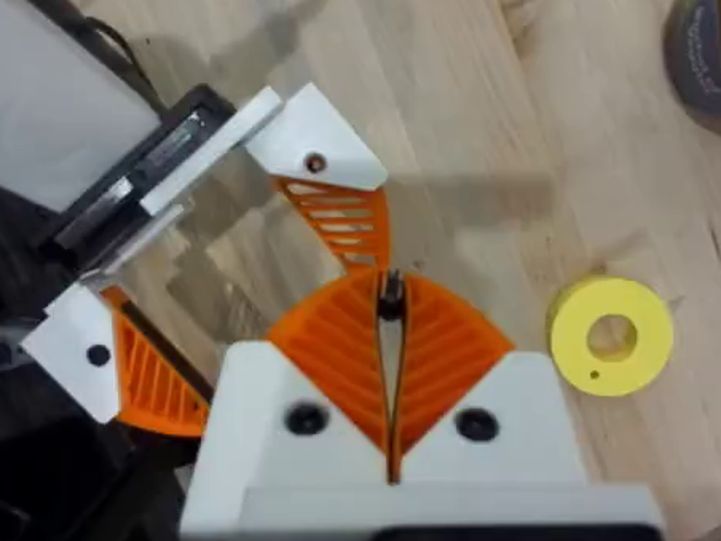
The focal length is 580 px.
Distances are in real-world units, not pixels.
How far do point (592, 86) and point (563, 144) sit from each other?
1.76 inches

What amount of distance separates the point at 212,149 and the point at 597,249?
1.006ft

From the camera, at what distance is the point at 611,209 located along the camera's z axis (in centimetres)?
42.5

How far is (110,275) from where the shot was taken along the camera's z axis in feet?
0.931

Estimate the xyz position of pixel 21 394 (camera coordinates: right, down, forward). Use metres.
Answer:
(-0.778, 0.286, 1.359)

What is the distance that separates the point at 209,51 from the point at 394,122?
14.1 centimetres

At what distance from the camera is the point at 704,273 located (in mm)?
430

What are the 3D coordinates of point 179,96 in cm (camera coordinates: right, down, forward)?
(-13.1, -12.6, 42.3)

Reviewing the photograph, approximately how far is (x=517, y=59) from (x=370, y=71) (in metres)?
0.105

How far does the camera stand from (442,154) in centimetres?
42.3

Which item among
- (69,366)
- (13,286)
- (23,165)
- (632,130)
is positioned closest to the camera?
(23,165)

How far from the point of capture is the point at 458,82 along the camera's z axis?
415mm

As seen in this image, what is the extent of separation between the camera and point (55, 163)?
21.6 cm

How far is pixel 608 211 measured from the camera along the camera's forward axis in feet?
1.394

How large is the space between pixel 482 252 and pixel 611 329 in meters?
0.114

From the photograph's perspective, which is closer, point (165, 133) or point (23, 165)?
point (23, 165)

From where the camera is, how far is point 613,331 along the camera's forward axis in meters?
0.435

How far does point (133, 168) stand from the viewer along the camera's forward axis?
236mm

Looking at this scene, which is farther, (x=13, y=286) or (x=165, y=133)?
(x=13, y=286)

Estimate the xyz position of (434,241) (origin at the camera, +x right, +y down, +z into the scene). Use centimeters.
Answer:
(5.5, -2.1, 43.2)

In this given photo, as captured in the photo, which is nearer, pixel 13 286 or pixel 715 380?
pixel 715 380

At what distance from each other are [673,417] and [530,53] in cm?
29.7

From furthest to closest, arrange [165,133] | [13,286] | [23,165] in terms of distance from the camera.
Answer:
[13,286] → [165,133] → [23,165]
